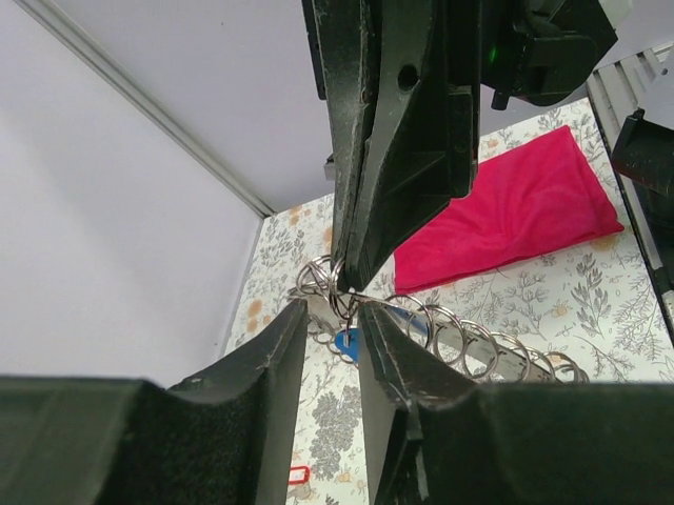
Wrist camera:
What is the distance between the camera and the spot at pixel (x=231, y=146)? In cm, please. 90.2 cm
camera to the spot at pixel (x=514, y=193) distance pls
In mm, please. 602 mm
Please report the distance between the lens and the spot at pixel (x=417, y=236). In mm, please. 654 mm
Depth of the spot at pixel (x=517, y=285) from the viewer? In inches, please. 21.2 in
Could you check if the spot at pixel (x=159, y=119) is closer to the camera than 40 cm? No
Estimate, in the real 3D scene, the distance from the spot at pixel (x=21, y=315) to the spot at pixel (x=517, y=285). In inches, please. 27.2 in
